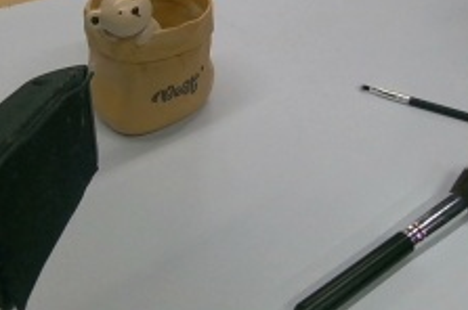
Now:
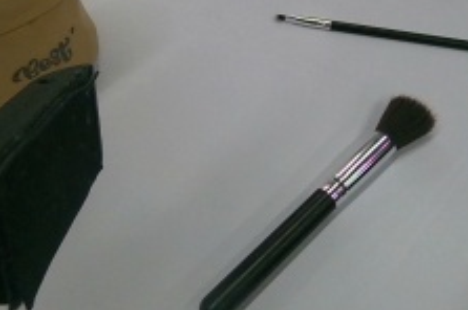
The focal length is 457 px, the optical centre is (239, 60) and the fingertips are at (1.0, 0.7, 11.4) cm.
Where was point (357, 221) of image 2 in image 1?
[432, 267]
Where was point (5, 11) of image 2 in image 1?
[164, 43]
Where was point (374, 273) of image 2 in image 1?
out of view
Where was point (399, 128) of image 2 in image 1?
out of view
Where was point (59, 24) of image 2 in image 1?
[195, 61]
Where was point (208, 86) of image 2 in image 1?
[302, 134]
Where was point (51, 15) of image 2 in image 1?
[192, 53]
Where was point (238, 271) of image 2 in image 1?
[330, 285]
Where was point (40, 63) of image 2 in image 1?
[175, 90]
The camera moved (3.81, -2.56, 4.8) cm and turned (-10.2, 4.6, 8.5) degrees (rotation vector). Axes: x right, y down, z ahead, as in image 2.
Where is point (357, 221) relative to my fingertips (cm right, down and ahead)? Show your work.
In image 1: (432, 267)
Lens distortion: small
With the camera's turn undone = (432, 267) rotated by (10.2, -4.6, -8.5) degrees = (401, 146)
Shift in y = 146 - 221 = -75 px
Pixels from centre = 146 - 60 = 86 px
Depth = (focal length · move down - pixels from centre · move ahead) / shift = (457 · (-2.56) - 86 · 4.8) / (-75) = (-1169.92 - 412.8) / (-75) = -1582.72 / (-75) = 21.1 cm
Right of the camera = (x - centre x) · depth / focal length = (357 - 239) · 21.1 / 457 = 5.4 cm
Down from the camera = (y - centre y) · depth / focal length = (221 - 60) · 21.1 / 457 = 7.4 cm
From the fingertips = (right, down, depth) - fingertips = (5.4, 7.4, 21.1) - (1.0, 0.7, 11.4) = (4.4, 6.7, 9.7) cm
If I closed now, would that point be between the fingertips? no
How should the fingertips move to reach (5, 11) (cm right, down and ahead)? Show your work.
In image 1: (164, 43)
Lens distortion: small
With the camera's turn undone = (164, 43) rotated by (10.2, -4.6, -8.5) degrees = (116, -26)
Shift in x = 116 - 5 = 111 px
Pixels from centre = 116 - 239 = -123 px
Depth = (focal length · move right - pixels from centre · move ahead) / shift = (457 · 3.81 - (-123) · 4.8) / 111 = (1741.17 - (-590.4)) / 111 = 2331.57 / 111 = 21.0 cm
Right of the camera ≈ -10.9 cm
Down from the camera ≈ -2.3 cm
From the fingertips = (right, down, depth) - fingertips = (-10.9, -2.3, 21.0) - (1.0, 0.7, 11.4) = (-11.9, -3.0, 9.6) cm
If I closed now, would that point be between the fingertips? no
